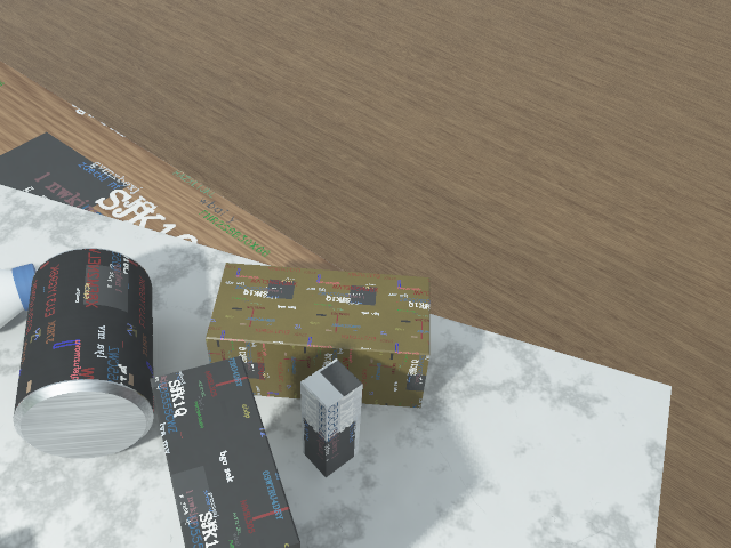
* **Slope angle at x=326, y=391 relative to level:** 0 deg
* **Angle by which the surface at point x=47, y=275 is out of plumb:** 57 deg
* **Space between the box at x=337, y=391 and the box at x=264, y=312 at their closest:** 2cm
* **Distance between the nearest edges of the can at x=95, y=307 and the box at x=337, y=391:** 8cm
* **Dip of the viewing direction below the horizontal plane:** 46 deg
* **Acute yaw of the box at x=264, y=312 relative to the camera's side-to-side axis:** 4 deg
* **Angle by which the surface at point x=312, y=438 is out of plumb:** 0 deg
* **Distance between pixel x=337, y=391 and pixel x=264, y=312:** 8cm
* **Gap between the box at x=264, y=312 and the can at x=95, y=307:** 3cm
